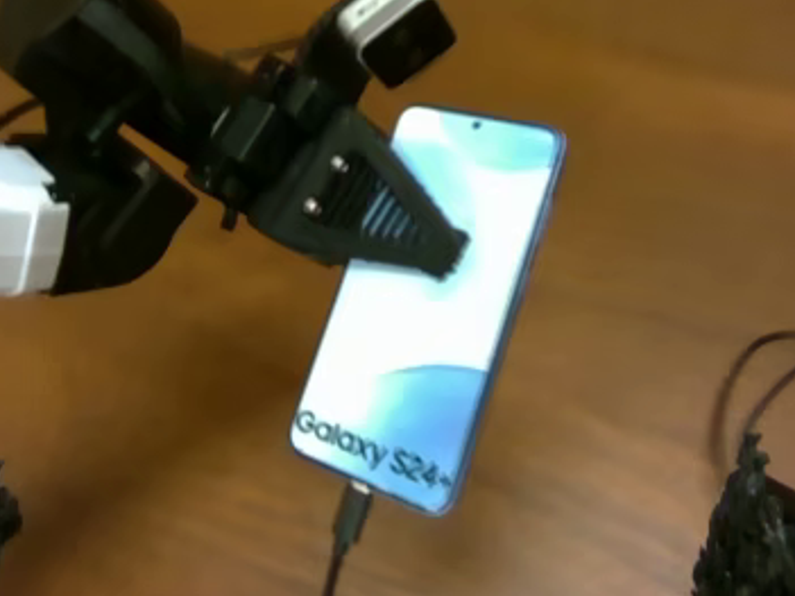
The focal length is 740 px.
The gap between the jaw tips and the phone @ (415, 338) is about 19.1 centimetres.
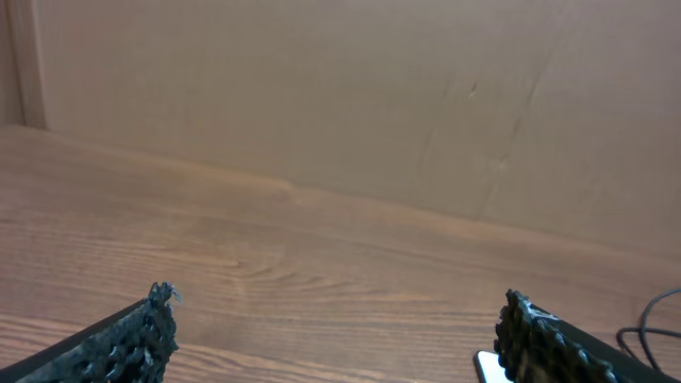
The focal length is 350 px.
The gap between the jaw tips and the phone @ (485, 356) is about 33.2 centimetres.
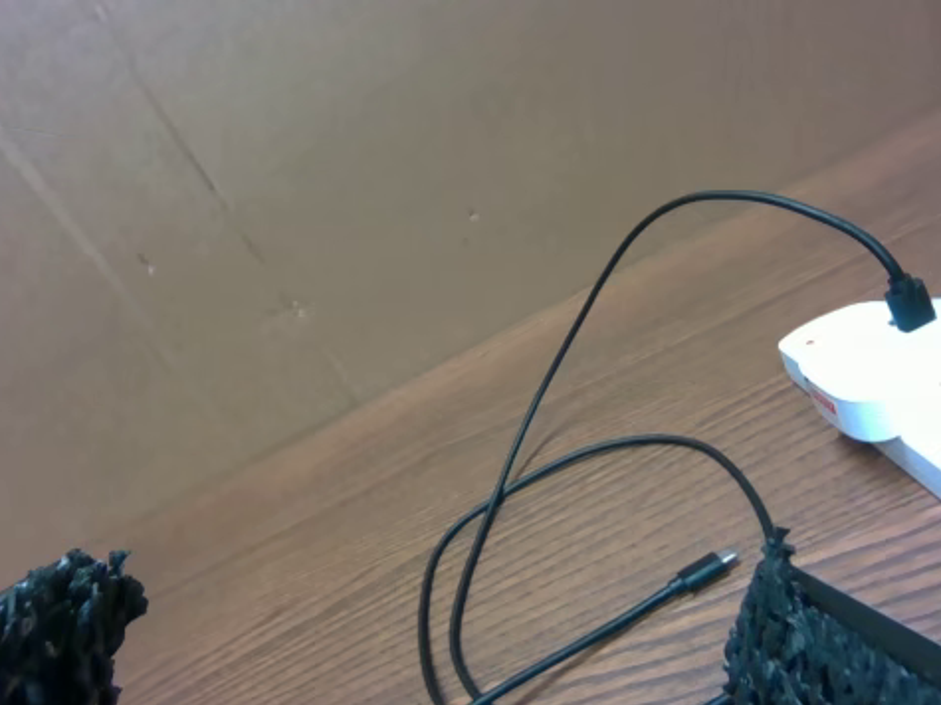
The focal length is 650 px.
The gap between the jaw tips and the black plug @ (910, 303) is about 27.1 centimetres.
